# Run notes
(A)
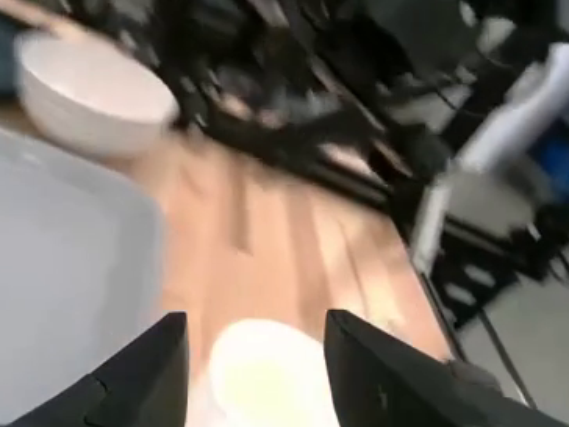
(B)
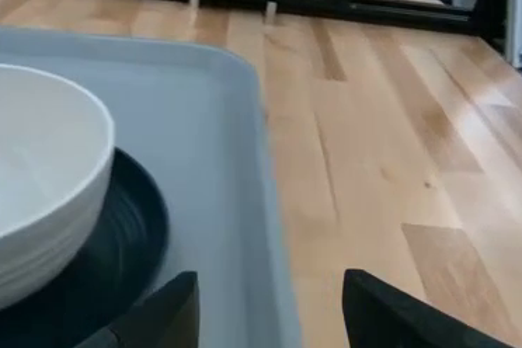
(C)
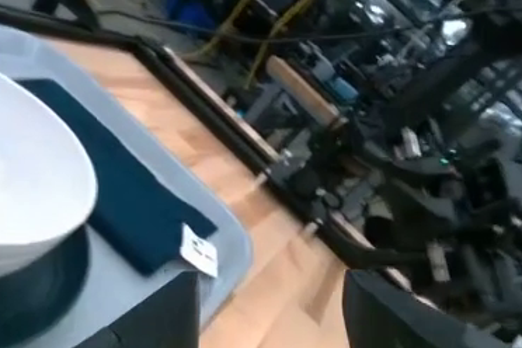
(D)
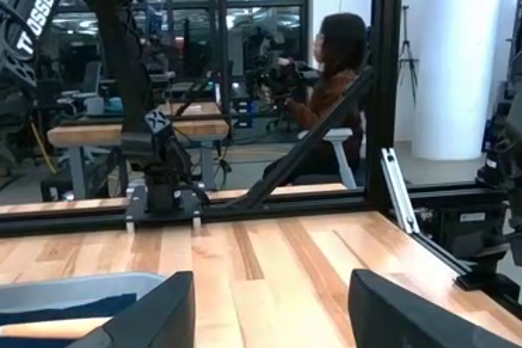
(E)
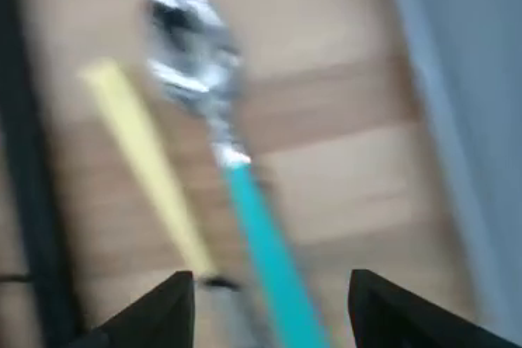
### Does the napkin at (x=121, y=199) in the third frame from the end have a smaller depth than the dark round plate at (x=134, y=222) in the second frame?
Nope.

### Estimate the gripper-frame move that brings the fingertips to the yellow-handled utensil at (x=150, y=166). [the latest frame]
Left by 5.1 centimeters, up by 0.1 centimeters and forward by 11.7 centimeters.

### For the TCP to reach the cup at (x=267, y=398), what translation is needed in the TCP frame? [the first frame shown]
Right by 1.5 centimeters, down by 9.9 centimeters and forward by 11.1 centimeters.

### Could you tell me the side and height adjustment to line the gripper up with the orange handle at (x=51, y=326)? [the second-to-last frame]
Left by 19.2 centimeters and down by 20.2 centimeters.

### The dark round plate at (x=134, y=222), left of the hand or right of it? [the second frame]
Left.

